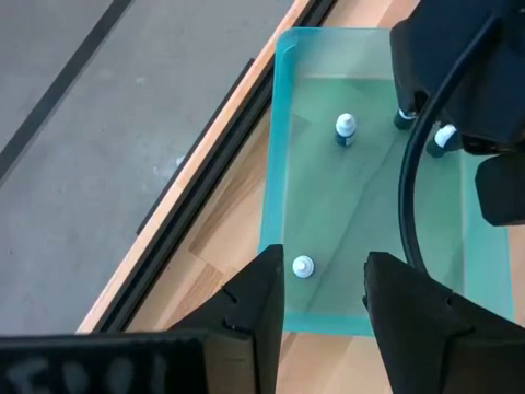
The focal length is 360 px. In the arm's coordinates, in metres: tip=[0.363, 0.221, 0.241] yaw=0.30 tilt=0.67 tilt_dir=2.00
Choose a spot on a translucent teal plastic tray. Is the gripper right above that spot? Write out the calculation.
Translucent teal plastic tray: at (330, 193)
Where the gripper would land: (335, 298)
Gap right in the image ≈ -0.001 m
Gap up in the image ≈ 0.099 m
Image right, in the arm's axes = (cos(yaw), sin(yaw)) = (cos(0.30), sin(0.30)) = (0.955, 0.296)
Image up, in the arm's axes = (-sin(yaw), cos(yaw)) = (-0.296, 0.955)
Move = gap right · image right + gap up · image up = -0.001 · (0.955, 0.296) + 0.099 · (-0.296, 0.955) = (-0.030, 0.094) m
New position = tip + move = (0.363, 0.221) + (-0.030, 0.094) = (0.333, 0.315) m
Length of the move = √((-0.030)² + 0.094²) = 0.099 m
Lined up (within 0.02 m)? 0.099 ≥ 0.02, so no
